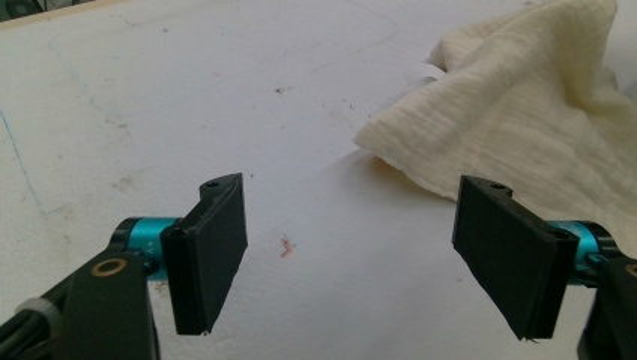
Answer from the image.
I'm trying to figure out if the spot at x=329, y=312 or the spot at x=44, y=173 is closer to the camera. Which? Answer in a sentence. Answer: Depth-wise, of the spot at x=329, y=312 and the spot at x=44, y=173, the nearer is the spot at x=329, y=312.
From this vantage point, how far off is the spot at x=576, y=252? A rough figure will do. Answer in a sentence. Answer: The depth of the spot at x=576, y=252 is 3 in.
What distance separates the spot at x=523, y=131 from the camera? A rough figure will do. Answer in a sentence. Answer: Looking through the camera, the spot at x=523, y=131 is about 8 in away.
